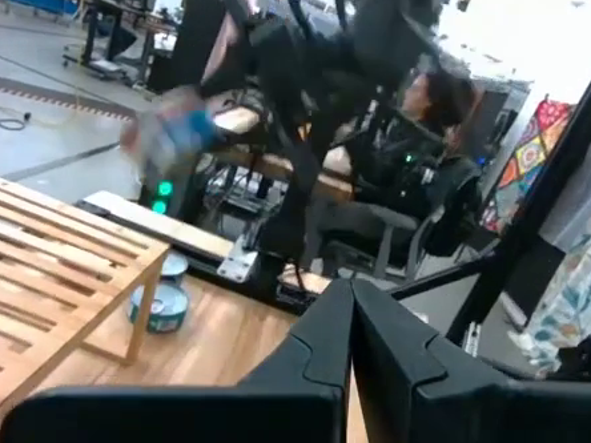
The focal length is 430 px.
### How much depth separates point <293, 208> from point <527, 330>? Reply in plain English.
Along the viewing axis, point <527, 330> lies beyond point <293, 208> by 2.58 metres.

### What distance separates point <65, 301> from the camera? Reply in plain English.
The depth of point <65, 301> is 0.36 metres.

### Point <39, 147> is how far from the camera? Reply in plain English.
Point <39, 147> sits 3.30 metres from the camera.

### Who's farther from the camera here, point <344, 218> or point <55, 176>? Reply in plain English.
Out of point <344, 218> and point <55, 176>, the one further from the camera is point <55, 176>.

